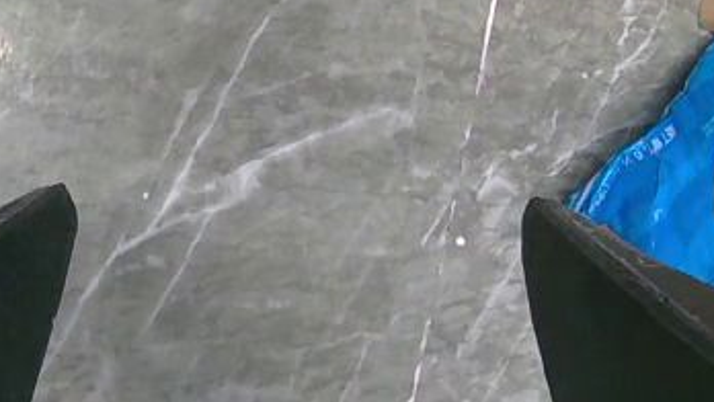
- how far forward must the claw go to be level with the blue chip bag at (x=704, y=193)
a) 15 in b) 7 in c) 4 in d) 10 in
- b)
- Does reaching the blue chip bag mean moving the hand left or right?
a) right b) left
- a)
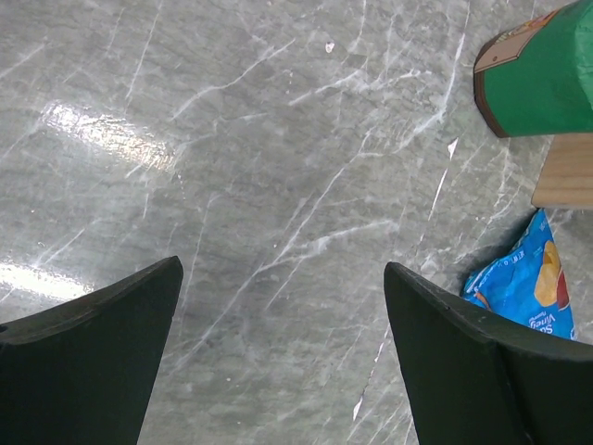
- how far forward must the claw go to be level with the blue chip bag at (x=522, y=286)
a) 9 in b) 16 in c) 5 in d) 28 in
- c)
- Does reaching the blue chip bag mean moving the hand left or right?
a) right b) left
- a)
